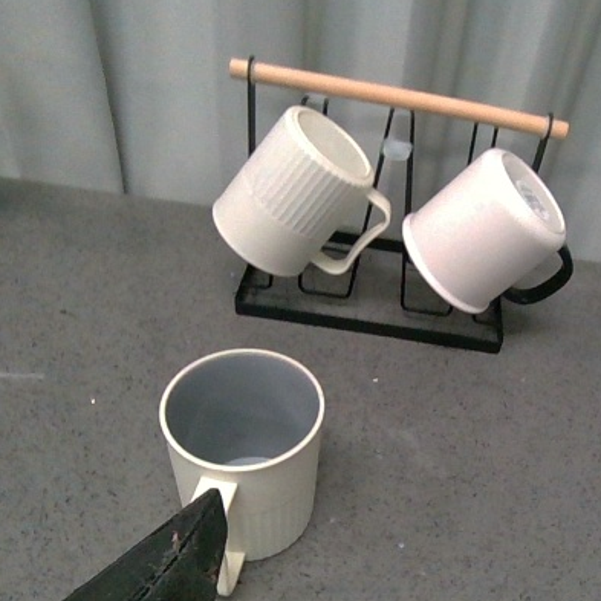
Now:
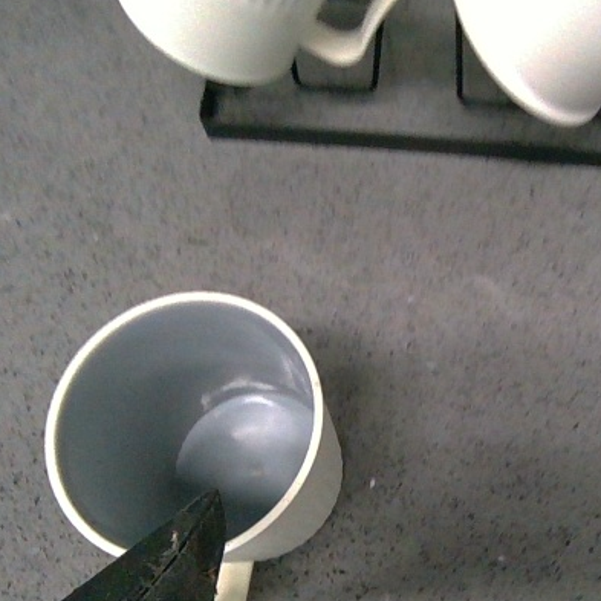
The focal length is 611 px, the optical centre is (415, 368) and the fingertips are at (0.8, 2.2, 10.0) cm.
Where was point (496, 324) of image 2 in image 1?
[421, 432]
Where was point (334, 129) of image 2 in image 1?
[320, 313]
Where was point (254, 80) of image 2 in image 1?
[281, 274]
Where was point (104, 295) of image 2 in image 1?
[153, 393]
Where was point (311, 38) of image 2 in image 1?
[316, 259]
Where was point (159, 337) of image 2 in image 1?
[215, 383]
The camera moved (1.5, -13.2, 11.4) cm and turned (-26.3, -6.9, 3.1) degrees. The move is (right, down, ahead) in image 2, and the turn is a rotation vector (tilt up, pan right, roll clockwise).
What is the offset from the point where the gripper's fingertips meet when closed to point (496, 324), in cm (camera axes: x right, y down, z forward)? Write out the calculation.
Same point in image 1: (421, 432)
Lens distortion: small
Corrected for the turn = (421, 432) rotated by (26.3, 6.9, -3.1) degrees = (495, 138)
Parallax in y = 138 − 324 = -186 px
Pixels from centre = 138 − 368 = -230 px
Depth = (focal length × move down − pixels from centre × move ahead) ÷ parallax = (611 × (-13.2) − (-230) × 11.4) ÷ (-186) = (-8065.2 − (-2622)) ÷ (-186) = -5443.2 ÷ (-186) = 29.3 cm
Right of the camera = (x − centre x) × depth ÷ focal length = (496 − 415) × 29.3 ÷ 611 = 3.9 cm
Down from the camera = (y − centre y) × depth ÷ focal length = (324 − 368) × 29.3 ÷ 611 = -2.1 cm
Offset = (right, down, depth) − fingertips = (3.9, -2.1, 29.3) − (0.8, 2.2, 10.0) = (3.1, -4.3, 19.3) cm
Between the fingers? no
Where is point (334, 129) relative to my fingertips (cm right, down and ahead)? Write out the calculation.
Same point in image 1: (320, 313)
Lens distortion: small
Corrected for the turn = (320, 313) rotated by (26.3, 6.9, -3.1) degrees = (375, 2)
Parallax in y = 2 − 129 = -127 px
Pixels from centre = 2 − 368 = -366 px
Depth = (focal length × move down − pixels from centre × move ahead) ÷ parallax = (611 × (-13.2) − (-366) × 11.4) ÷ (-127) = (-8065.2 − (-4172.4)) ÷ (-127) = -3892.8 ÷ (-127) = 30.7 cm
Right of the camera = (x − centre x) × depth ÷ focal length = (334 − 415) × 30.7 ÷ 611 = -4.1 cm
Down from the camera = (y − centre y) × depth ÷ focal length = (129 − 368) × 30.7 ÷ 611 = -12.0 cm
Offset = (right, down, depth) − fingertips = (-4.1, -12.0, 30.7) − (0.8, 2.2, 10.0) = (-4.9, -14.2, 20.7) cm
Between the fingers? no
